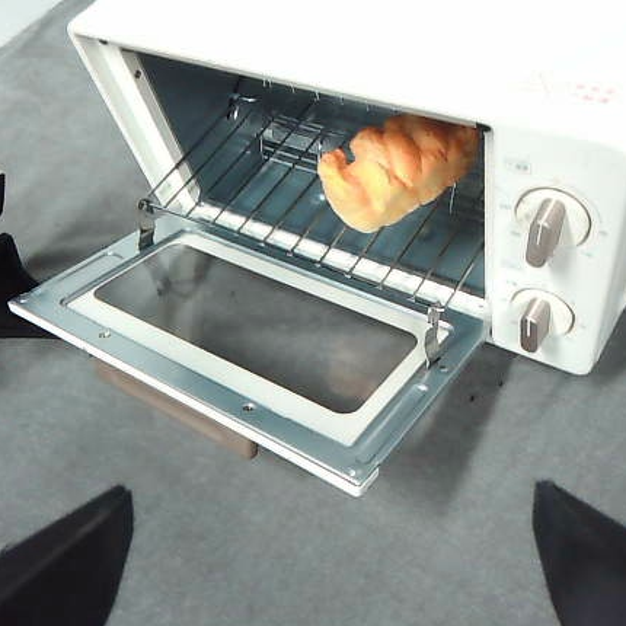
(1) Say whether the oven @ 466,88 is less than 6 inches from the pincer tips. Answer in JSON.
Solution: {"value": false}
